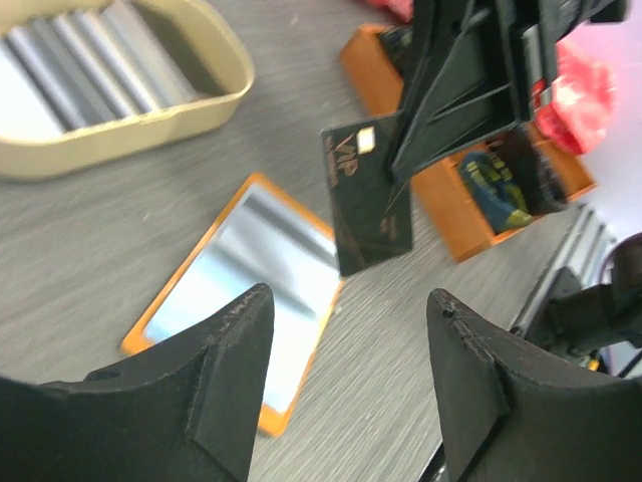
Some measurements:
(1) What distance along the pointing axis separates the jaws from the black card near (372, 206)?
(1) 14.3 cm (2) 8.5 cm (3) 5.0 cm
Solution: 2
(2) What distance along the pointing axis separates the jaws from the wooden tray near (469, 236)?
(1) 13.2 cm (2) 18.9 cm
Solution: 2
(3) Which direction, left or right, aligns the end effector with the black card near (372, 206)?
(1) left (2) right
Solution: 2
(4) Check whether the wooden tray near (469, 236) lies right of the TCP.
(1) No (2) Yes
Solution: 2
